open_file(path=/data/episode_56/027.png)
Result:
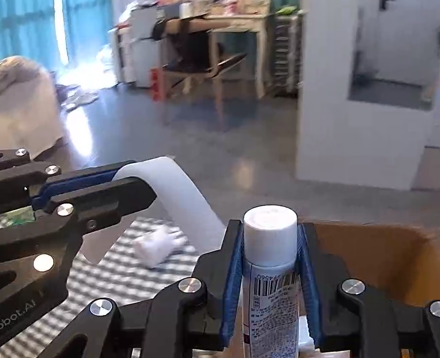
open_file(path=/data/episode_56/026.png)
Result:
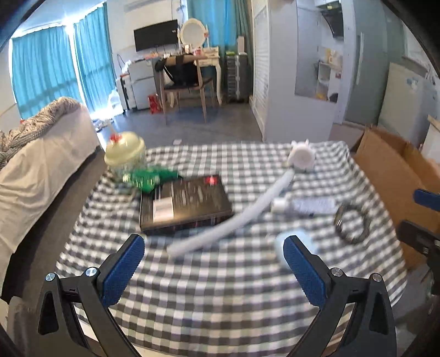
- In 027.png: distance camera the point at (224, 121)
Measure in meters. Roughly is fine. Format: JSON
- {"estimate_m": 2.1}
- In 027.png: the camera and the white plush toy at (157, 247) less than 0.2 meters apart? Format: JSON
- {"estimate": false}
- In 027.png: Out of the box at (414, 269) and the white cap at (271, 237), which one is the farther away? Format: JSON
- {"estimate": "box"}
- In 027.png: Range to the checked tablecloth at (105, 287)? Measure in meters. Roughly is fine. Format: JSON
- {"estimate_m": 0.4}
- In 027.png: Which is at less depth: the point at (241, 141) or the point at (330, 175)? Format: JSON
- {"estimate": "point at (330, 175)"}
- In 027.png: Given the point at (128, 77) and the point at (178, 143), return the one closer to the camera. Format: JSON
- {"estimate": "point at (178, 143)"}
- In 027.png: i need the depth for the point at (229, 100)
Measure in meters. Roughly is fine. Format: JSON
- {"estimate_m": 2.4}
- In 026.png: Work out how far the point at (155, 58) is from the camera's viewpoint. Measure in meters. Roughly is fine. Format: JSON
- {"estimate_m": 1.8}
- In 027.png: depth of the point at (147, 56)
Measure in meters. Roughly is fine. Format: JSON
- {"estimate_m": 2.6}
